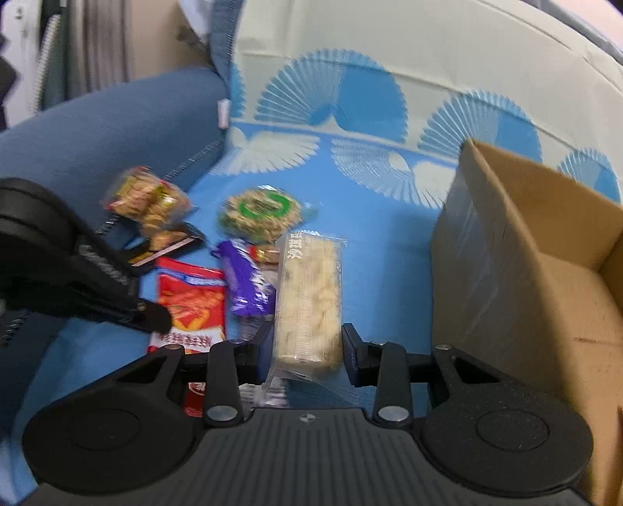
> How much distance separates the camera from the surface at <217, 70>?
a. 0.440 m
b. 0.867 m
a
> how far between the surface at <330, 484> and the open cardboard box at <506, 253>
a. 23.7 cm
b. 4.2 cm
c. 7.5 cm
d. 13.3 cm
d
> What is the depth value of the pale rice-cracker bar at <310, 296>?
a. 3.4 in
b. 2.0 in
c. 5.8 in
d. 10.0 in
c
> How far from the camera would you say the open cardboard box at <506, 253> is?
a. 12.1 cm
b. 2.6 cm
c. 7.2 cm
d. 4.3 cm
a
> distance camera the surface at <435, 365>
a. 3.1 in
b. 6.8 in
a
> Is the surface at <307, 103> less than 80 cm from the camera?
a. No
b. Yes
b
